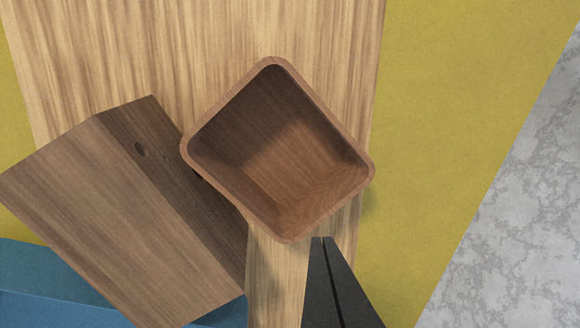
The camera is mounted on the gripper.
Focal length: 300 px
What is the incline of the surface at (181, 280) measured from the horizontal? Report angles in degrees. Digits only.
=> 0
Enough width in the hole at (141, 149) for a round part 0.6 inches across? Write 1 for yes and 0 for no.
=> 0
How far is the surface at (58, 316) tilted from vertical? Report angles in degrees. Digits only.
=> 90
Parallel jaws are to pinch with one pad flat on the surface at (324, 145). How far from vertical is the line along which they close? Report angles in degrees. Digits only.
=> 0
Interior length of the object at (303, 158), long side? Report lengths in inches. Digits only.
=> 3.8
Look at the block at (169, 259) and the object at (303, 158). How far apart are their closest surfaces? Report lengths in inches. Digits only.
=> 0.5
